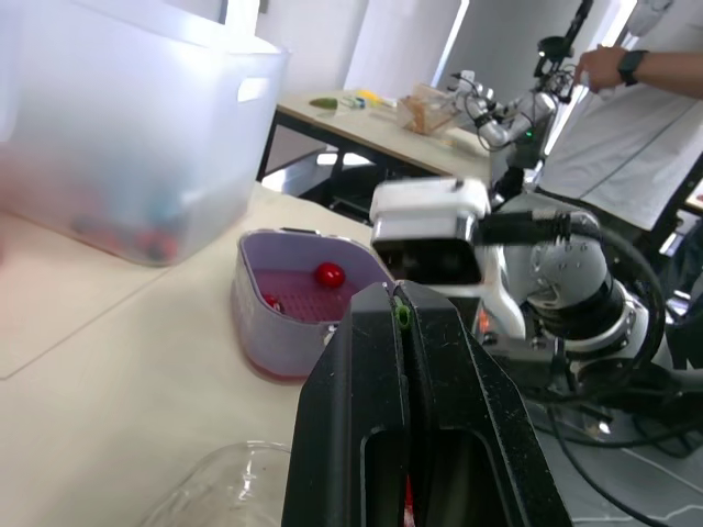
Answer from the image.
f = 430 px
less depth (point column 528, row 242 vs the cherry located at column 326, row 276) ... Point column 528, row 242.
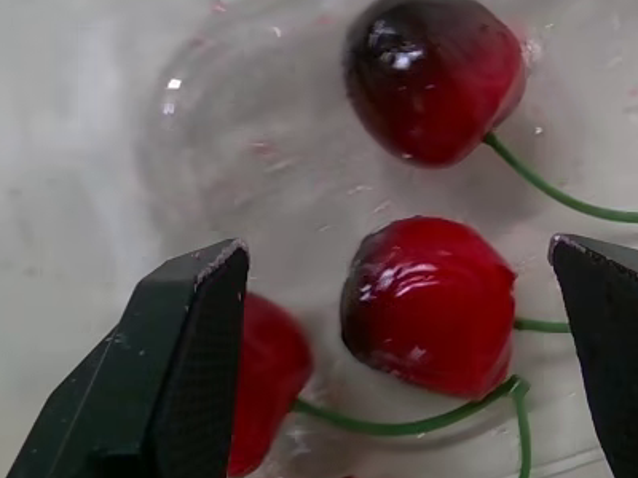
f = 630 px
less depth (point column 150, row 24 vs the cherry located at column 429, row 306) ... The cherry located at column 429, row 306.
